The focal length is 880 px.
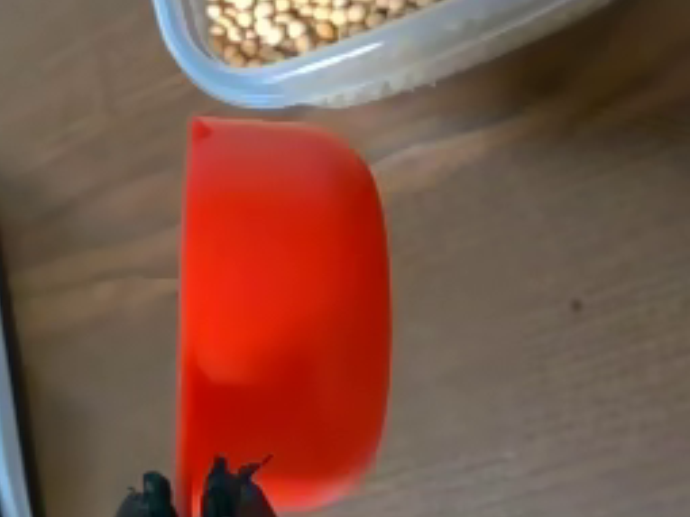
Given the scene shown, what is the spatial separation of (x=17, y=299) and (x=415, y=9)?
0.211 meters

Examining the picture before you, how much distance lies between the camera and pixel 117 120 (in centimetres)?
36.6

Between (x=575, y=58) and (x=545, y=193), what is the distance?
0.046m

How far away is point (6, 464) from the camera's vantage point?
331 mm

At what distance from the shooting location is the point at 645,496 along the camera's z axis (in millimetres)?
278

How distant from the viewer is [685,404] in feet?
0.912

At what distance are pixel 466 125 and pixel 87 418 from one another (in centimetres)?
18.4

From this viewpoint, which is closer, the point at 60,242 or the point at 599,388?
the point at 599,388

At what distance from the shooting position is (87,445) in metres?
0.343

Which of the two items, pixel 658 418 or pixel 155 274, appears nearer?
pixel 658 418

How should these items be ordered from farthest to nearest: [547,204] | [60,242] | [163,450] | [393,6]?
[60,242] → [163,450] → [547,204] → [393,6]

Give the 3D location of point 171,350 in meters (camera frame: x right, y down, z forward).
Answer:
(-0.068, 0.036, 0.338)

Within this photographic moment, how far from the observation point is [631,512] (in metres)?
0.278

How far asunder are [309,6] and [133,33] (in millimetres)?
120

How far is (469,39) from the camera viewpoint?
244 millimetres

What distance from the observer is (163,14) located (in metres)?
0.278

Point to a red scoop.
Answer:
[285, 304]

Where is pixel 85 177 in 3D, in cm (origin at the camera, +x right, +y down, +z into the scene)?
(-11.2, -3.5, 36.7)
